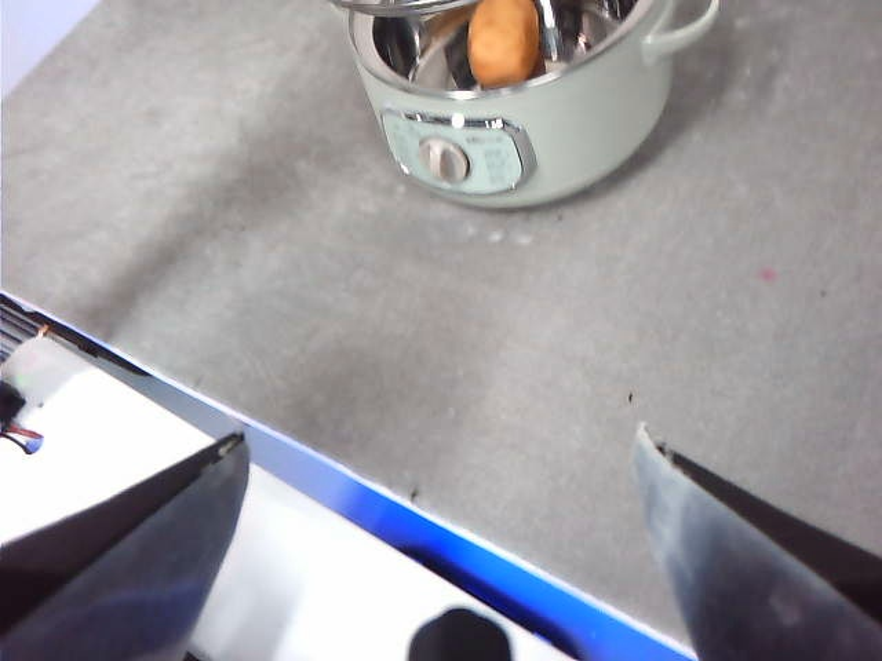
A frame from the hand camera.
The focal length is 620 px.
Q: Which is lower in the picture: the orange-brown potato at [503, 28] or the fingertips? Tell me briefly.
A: In the picture, the fingertips appear lower than the orange-brown potato at [503, 28].
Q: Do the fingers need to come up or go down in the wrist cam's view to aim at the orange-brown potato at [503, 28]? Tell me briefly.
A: Up.
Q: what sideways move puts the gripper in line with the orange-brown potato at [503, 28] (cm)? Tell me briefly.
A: About 4.1 cm right.
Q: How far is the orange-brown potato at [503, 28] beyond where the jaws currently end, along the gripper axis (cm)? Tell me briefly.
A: 41.8 cm along the approach axis.
